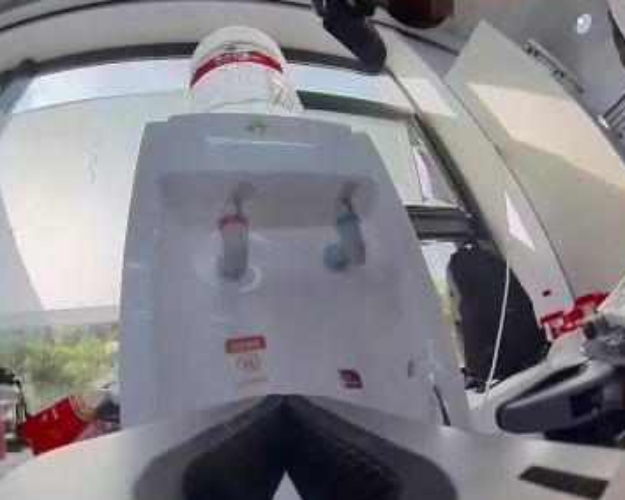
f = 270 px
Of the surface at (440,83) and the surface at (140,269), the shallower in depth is the surface at (140,269).
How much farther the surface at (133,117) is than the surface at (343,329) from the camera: 84.1 centimetres.
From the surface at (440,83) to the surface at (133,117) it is 168.5 centimetres.
